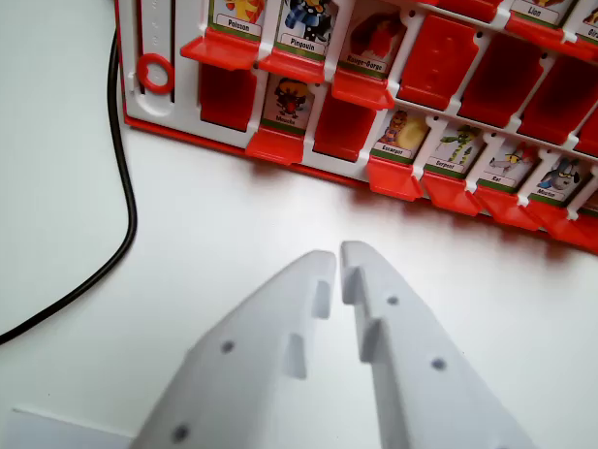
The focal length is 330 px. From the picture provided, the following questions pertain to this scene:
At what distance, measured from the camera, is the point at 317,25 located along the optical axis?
15.3cm

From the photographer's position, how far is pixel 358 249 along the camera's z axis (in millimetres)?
101

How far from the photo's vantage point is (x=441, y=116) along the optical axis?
0.549 feet

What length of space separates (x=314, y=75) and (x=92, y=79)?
0.137 metres

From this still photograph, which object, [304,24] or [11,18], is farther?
[11,18]

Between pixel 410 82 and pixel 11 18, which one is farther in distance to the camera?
pixel 11 18

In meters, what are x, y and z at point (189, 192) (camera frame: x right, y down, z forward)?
(-0.063, -0.019, 0.194)

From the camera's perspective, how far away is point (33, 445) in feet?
0.564

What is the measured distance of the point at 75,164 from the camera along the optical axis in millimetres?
189

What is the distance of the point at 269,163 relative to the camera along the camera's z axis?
7.89 inches

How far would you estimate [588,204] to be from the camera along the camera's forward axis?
193 millimetres

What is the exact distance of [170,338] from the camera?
185 millimetres

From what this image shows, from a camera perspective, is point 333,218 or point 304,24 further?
point 333,218

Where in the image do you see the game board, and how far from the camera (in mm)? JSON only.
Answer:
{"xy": [310, 163], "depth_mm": 189}

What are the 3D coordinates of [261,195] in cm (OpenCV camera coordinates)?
(-2.2, -1.7, 19.8)

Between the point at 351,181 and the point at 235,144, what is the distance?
0.070 metres

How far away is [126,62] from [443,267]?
0.206 metres

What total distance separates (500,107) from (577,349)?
0.161 meters
